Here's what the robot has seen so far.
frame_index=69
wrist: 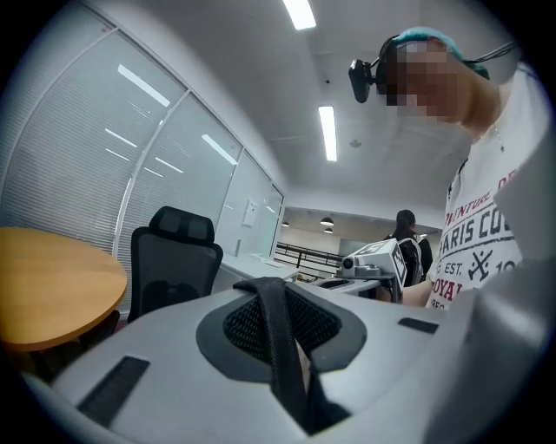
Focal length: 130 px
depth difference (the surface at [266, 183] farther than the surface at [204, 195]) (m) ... 1.26
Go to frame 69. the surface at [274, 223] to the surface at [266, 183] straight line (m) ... 1.07
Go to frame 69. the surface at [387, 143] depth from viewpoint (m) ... 2.10
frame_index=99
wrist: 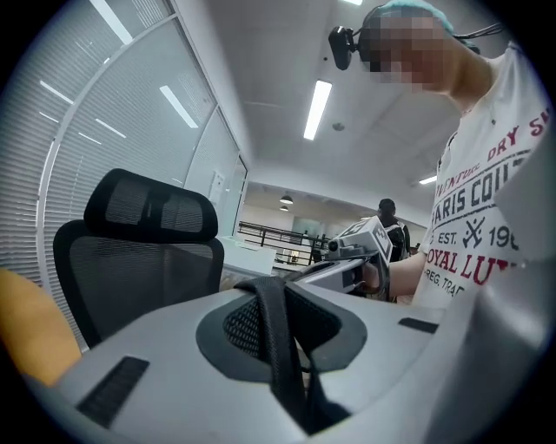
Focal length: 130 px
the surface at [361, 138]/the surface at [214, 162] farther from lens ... surface at [361, 138]
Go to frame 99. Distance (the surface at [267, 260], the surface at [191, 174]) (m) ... 1.17
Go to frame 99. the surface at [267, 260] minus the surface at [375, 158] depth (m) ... -1.76
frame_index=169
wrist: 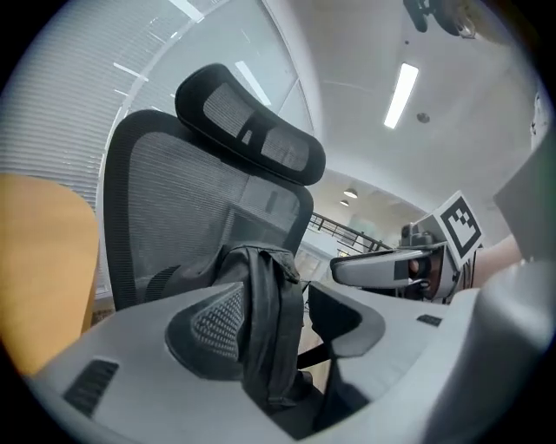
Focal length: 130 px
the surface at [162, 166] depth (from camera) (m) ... 0.19
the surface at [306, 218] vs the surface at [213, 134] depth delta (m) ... 0.23
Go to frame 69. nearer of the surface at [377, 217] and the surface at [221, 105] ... surface at [221, 105]
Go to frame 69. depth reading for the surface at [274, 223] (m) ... 3.29
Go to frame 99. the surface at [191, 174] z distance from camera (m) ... 1.18
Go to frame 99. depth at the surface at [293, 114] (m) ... 2.20
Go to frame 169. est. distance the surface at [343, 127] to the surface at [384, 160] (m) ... 1.26
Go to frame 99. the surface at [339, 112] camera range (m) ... 2.05
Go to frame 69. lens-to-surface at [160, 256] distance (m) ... 0.55
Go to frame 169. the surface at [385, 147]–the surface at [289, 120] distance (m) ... 2.64
